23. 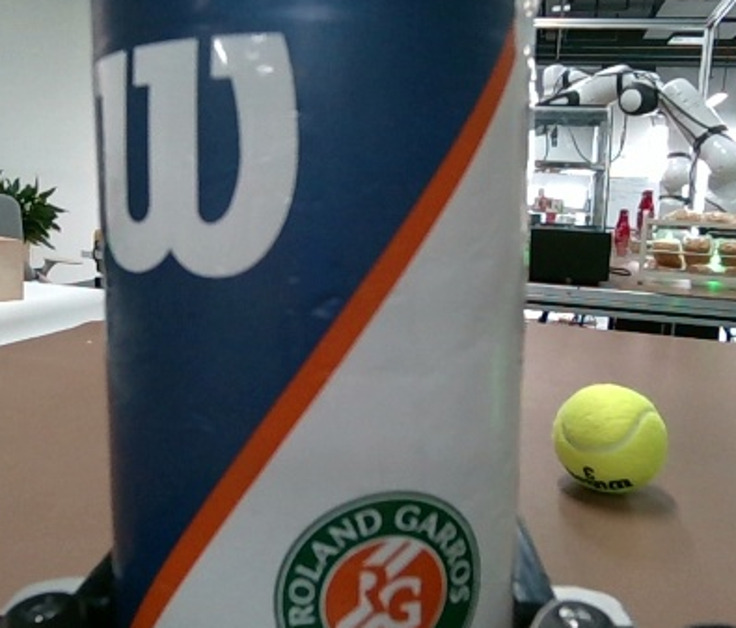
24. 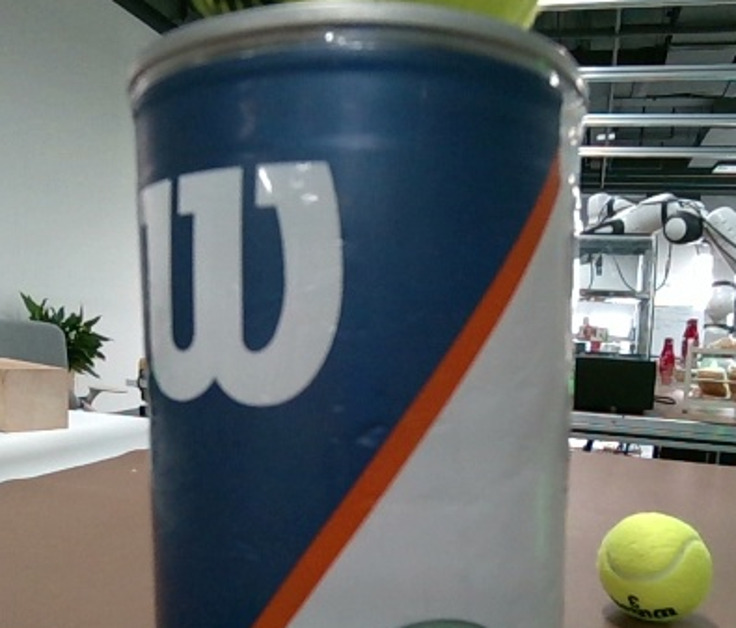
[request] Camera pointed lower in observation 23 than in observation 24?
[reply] yes
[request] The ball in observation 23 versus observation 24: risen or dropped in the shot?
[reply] risen
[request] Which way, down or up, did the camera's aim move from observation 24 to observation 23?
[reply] down
